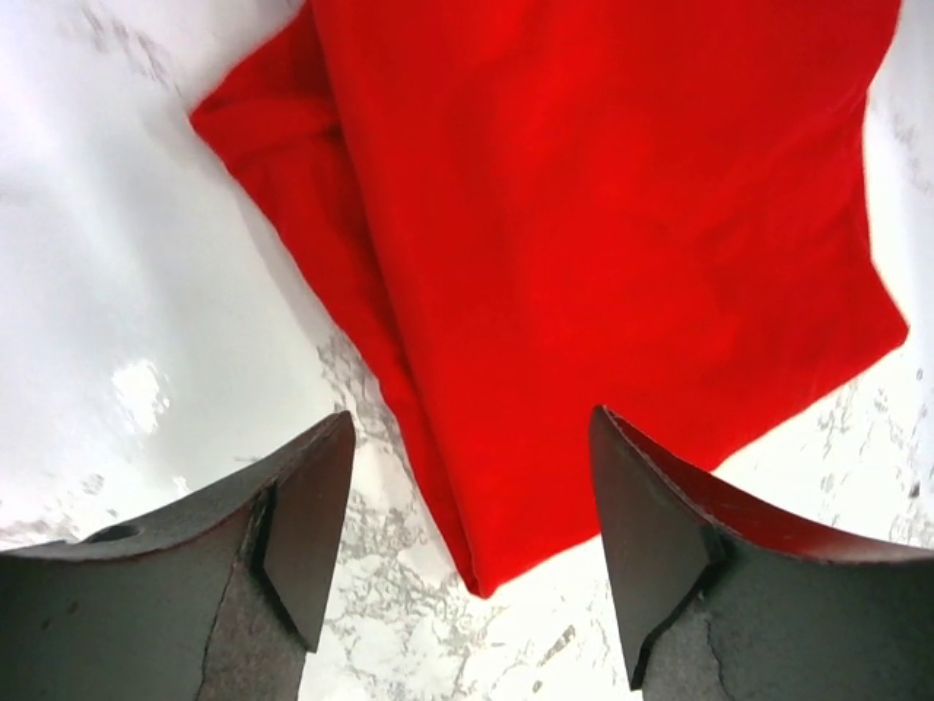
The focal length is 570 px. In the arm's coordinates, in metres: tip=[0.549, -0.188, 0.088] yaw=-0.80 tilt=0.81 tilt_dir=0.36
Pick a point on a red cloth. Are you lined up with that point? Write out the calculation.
Red cloth: pixel (556, 208)
Going straight down, the gripper lands at: (411, 386)
Error right in the picture ≈ 0.054 m
Error up in the picture ≈ 0.062 m
Picture right, in the arm's axes = (cos(yaw), sin(yaw)) = (cos(-0.80), sin(-0.80)) = (0.697, -0.717)
Picture up, in the arm's axes = (-sin(yaw), cos(yaw)) = (0.717, 0.697)
Move = error right · picture right + error up · picture up = 0.054 · (0.697, -0.717) + 0.062 · (0.717, 0.697) = (0.082, 0.004) m
New position = tip + move = (0.549, -0.188) + (0.082, 0.004) = (0.631, -0.184) m
Distance to move = √(0.082² + 0.004²) = 0.082 m
Lined up (within 0.02 m)? 0.082 ≥ 0.02, so no
